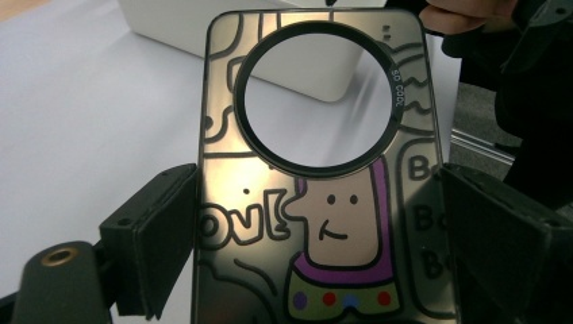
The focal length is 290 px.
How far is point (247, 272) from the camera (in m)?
0.081
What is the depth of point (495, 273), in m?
0.064
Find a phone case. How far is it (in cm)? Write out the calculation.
Position in the image: (323, 250)
Edges: (200, 166), (440, 165)
Span in pixels = sqrt((440 - 200)^2 + (166 - 165)^2) = 240 px
Actual span ≈ 7.1 cm
Distance from the camera = focal length * actual span / span in pixels = 290 * 7.1 / 240 = 8.6 cm
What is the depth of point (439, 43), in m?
0.406
